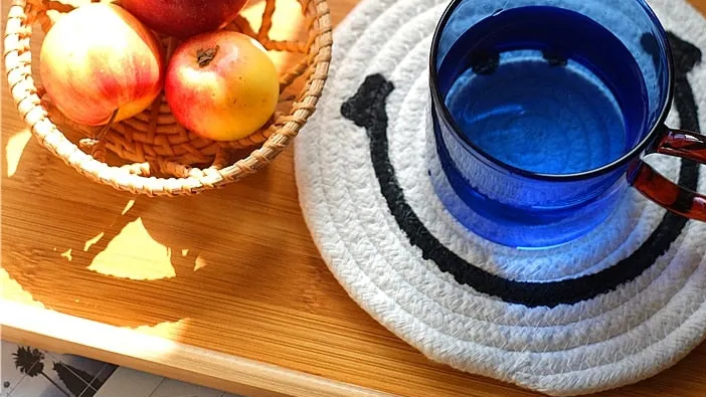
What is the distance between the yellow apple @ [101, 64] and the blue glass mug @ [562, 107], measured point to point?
~0.166 m.
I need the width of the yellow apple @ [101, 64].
~0.044 m.
